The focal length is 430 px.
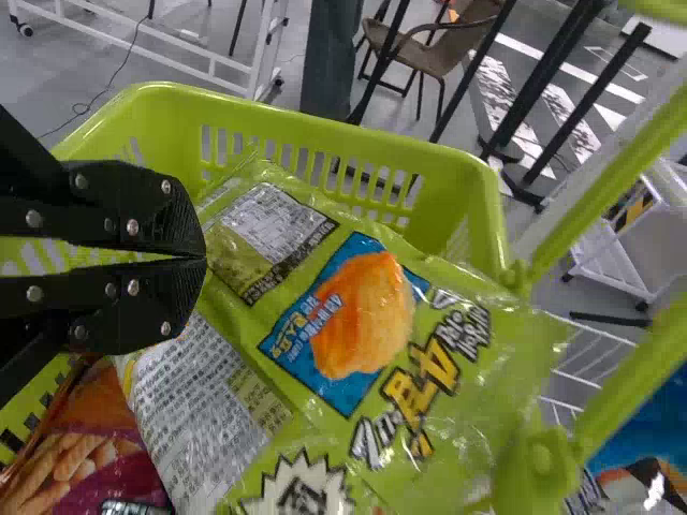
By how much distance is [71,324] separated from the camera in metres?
0.111

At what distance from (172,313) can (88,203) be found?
0.149 feet

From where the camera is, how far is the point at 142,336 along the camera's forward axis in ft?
0.432

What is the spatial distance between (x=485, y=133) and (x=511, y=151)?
0.262 meters

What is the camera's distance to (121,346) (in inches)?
4.93

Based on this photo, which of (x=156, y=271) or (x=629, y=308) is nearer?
(x=156, y=271)

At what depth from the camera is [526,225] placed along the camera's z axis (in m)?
2.091

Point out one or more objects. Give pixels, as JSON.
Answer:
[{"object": "green snack bag", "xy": [429, 321]}, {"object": "orange-and-maroon bag", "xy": [81, 456]}]

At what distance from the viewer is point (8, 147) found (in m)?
0.095

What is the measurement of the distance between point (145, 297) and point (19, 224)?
0.043 m

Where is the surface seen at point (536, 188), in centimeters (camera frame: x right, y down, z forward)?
(104.7, -37.3, 234.9)

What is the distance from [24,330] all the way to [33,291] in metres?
0.015

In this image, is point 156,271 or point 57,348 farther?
point 156,271

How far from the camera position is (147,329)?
0.439ft

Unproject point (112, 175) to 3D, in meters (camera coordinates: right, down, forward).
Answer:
(-0.068, -0.023, 0.122)

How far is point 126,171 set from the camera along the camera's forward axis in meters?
0.126

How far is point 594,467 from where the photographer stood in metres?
0.325
